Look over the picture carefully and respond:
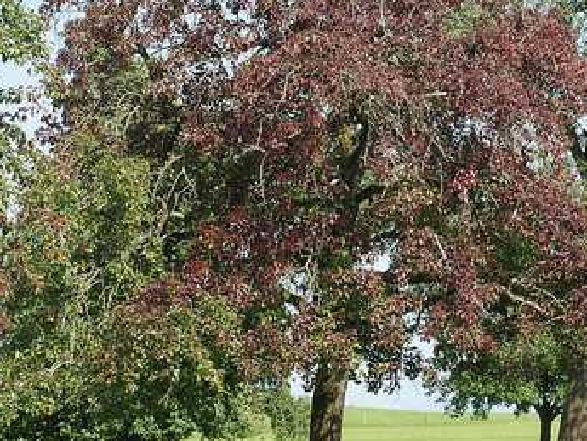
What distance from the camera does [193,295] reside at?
33.1 metres

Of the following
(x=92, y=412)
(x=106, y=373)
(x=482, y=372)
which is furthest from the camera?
(x=92, y=412)

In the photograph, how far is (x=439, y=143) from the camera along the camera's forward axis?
33016 mm

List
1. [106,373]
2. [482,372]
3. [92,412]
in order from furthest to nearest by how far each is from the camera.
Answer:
[92,412] → [482,372] → [106,373]

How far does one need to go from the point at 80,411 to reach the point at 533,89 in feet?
90.1

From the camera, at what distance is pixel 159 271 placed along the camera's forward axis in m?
35.0

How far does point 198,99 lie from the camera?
35.7 m

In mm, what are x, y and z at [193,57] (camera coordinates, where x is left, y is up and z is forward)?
(2483, 4053, 35532)

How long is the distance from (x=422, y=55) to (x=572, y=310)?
724 cm

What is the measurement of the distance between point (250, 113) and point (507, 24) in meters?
7.67

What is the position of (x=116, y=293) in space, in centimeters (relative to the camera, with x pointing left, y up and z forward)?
(424, -175, 3480)

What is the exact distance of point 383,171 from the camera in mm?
32293

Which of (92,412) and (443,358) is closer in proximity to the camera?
(443,358)

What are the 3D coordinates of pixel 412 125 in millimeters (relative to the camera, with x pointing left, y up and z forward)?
(-2691, 2155, 32146)

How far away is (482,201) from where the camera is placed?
115ft

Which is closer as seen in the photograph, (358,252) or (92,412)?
(358,252)

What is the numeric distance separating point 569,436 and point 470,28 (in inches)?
761

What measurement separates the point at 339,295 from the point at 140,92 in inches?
296

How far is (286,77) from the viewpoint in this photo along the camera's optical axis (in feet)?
103

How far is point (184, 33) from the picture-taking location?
119 feet

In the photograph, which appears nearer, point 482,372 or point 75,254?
point 75,254

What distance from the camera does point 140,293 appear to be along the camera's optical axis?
1291 inches

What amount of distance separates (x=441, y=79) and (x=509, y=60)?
2401mm
